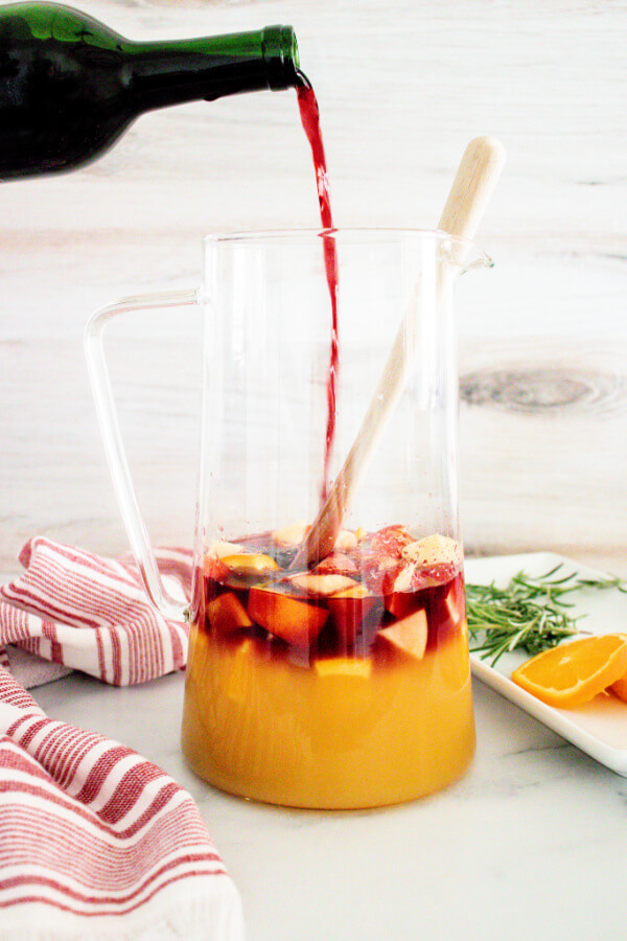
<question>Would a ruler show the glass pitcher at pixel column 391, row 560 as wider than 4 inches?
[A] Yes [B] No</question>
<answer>[A]</answer>
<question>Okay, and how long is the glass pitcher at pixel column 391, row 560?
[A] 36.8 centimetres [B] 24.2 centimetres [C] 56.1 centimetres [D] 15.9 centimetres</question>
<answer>[B]</answer>
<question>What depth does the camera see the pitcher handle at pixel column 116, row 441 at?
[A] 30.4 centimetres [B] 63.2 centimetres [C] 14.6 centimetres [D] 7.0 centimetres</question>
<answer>[B]</answer>
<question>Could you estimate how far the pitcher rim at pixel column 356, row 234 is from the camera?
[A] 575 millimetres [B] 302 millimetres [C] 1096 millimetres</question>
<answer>[A]</answer>
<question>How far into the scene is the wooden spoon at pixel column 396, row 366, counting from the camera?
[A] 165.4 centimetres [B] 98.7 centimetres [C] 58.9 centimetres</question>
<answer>[C]</answer>
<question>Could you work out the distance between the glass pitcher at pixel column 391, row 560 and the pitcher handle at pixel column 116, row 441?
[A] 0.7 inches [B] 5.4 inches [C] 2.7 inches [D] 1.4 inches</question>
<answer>[B]</answer>
